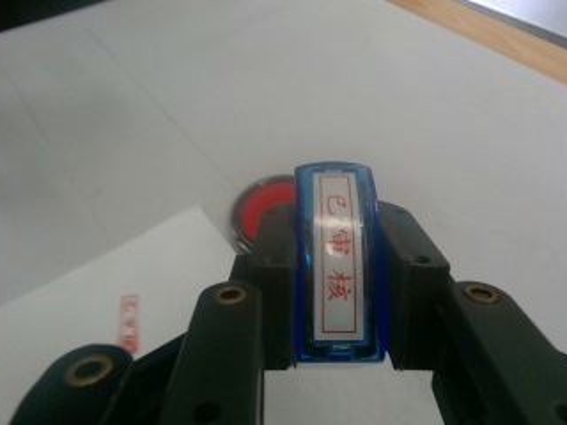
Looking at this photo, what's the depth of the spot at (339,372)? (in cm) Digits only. 20.2
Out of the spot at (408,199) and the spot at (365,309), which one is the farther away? spot at (408,199)
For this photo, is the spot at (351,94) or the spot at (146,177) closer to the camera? spot at (146,177)
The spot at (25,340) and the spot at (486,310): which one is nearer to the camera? spot at (486,310)
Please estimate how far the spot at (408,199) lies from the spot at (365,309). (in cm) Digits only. 20.6
